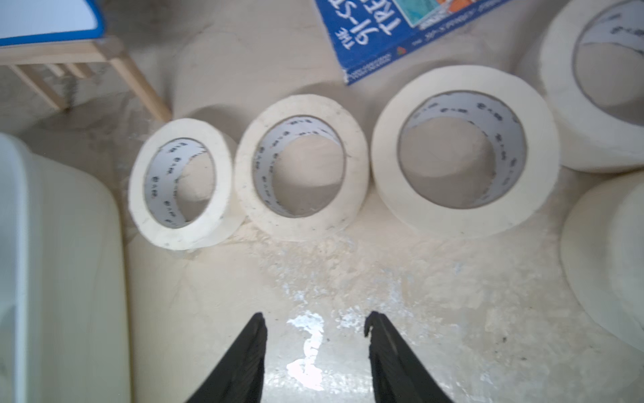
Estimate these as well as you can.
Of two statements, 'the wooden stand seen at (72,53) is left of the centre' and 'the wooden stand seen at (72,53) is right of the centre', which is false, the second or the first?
The second
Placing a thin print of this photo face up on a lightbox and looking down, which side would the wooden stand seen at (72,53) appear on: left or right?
Left
